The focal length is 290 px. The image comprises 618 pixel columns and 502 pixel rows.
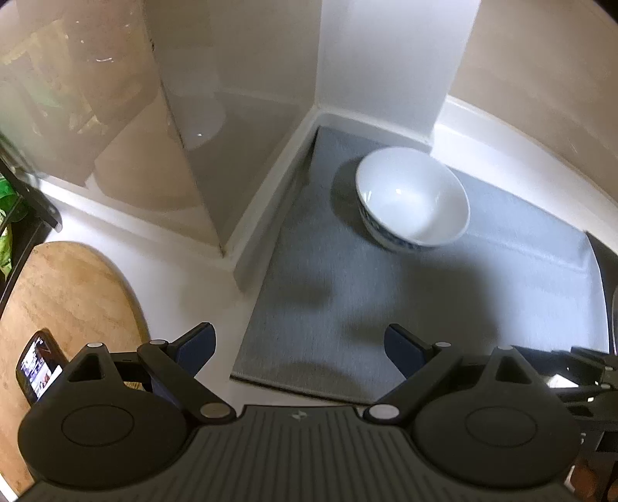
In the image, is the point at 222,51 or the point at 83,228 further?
the point at 83,228

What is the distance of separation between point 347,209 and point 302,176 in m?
0.063

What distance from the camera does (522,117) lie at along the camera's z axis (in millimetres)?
308

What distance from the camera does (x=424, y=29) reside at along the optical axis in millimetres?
186

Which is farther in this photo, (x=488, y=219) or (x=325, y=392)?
(x=488, y=219)

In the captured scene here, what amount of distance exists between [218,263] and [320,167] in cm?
16.0

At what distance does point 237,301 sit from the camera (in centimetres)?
26.0

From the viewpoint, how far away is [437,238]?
25.7 cm

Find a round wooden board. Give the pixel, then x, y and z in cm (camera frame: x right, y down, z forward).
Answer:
(66, 301), at (-25.4, 4.3, 23.5)

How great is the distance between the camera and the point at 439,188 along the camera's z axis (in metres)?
0.275

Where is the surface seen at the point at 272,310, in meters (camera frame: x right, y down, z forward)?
(-0.025, 0.043, 0.253)

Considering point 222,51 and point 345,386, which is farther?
point 345,386

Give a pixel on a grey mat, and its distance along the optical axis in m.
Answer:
[328,309], 0.255 m

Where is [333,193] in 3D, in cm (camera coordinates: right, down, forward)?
(3.5, -7.2, 30.1)

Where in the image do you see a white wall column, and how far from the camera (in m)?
(386,66), 0.238 m

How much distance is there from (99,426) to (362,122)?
0.348 metres

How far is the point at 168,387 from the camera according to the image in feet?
0.227

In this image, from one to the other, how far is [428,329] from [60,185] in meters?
0.440

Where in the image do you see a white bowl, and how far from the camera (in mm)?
(413,197), 298 mm

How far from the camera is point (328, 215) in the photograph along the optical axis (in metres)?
0.294

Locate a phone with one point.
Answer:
(39, 363)

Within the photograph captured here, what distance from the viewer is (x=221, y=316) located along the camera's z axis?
9.95 inches
